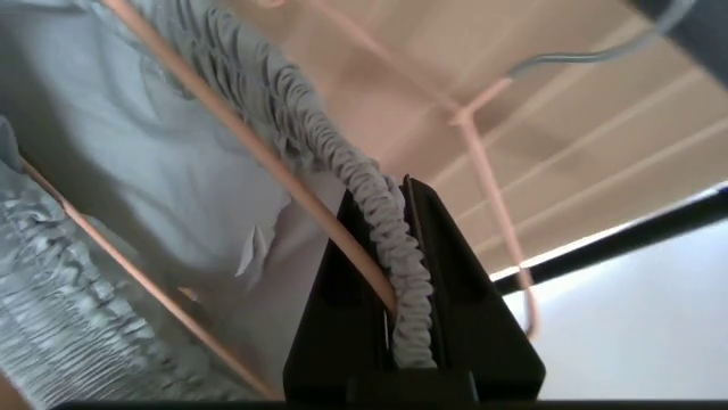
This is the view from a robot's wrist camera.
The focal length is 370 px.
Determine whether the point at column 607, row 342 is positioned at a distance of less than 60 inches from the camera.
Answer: yes
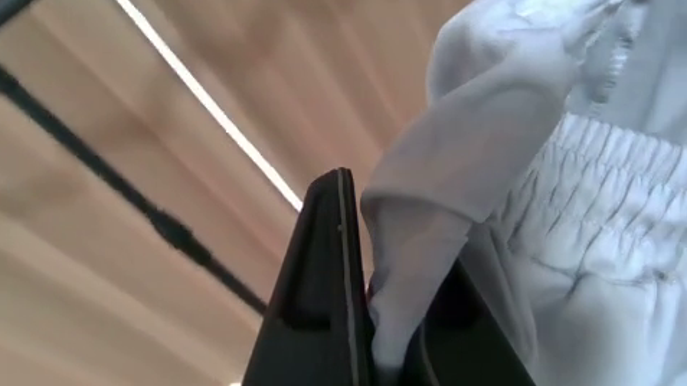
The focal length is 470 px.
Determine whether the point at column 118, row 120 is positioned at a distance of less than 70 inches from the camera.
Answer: yes
